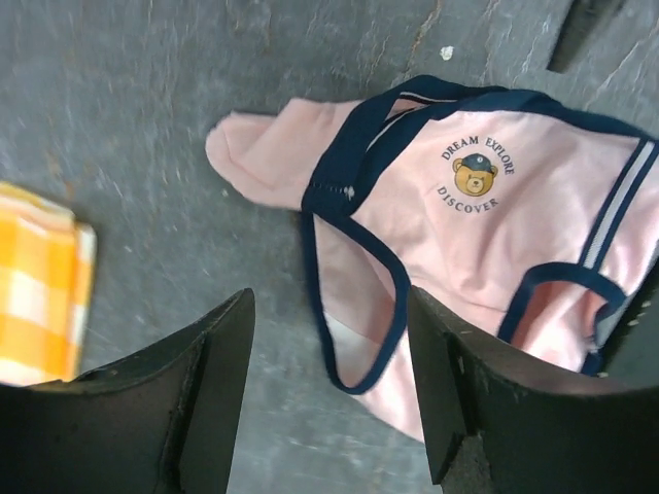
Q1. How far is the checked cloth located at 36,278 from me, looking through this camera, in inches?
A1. 8.4 in

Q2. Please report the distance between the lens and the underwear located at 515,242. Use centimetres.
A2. 19.3 cm

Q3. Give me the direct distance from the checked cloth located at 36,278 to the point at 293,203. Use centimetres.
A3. 16.2 cm

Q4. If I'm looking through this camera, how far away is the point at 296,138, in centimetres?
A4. 17.6 cm

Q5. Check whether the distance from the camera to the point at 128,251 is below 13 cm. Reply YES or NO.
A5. NO

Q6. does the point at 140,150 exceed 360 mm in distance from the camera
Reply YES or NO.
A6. NO

